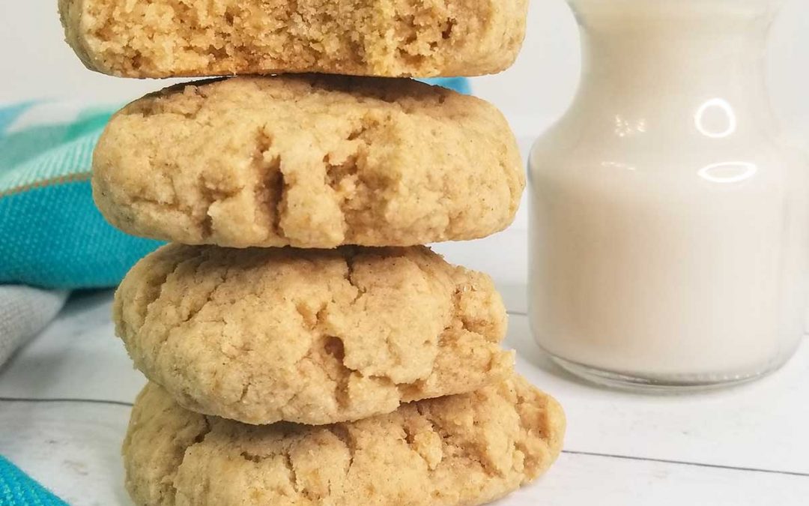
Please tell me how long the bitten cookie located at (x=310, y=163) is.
6.4 cm
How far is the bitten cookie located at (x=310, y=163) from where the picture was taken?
18.5 cm
